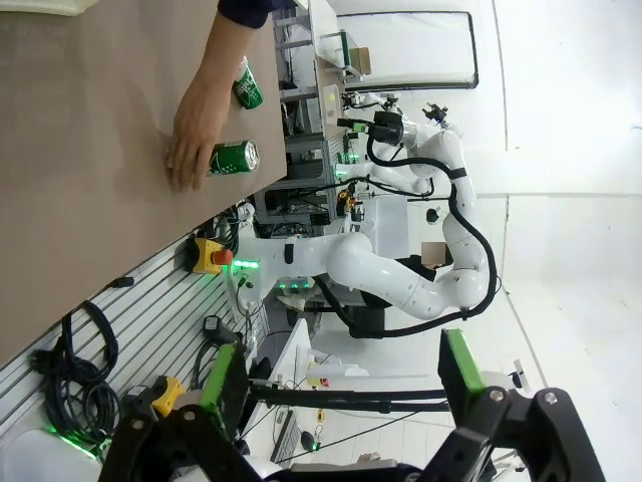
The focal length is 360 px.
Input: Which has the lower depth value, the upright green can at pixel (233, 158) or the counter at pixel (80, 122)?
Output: The counter.
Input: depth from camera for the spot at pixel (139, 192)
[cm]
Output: 47.8 cm.
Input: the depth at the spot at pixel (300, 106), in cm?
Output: 390.2 cm.
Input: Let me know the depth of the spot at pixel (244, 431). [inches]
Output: 33.3 in.
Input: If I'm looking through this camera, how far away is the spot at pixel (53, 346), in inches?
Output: 16.8 in.
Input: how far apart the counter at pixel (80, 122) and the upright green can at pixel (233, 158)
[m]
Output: 0.245 m.
